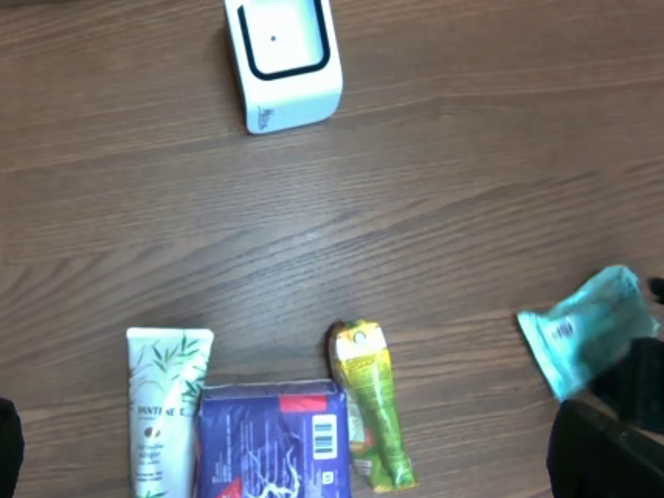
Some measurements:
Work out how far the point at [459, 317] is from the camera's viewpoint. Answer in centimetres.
~49.6 centimetres
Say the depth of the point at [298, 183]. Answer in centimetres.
~48.5 centimetres
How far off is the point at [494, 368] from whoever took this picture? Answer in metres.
~0.495 metres
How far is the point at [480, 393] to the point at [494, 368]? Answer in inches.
~1.1 inches
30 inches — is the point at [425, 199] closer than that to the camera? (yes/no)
yes
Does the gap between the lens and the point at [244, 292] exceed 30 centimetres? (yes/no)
yes
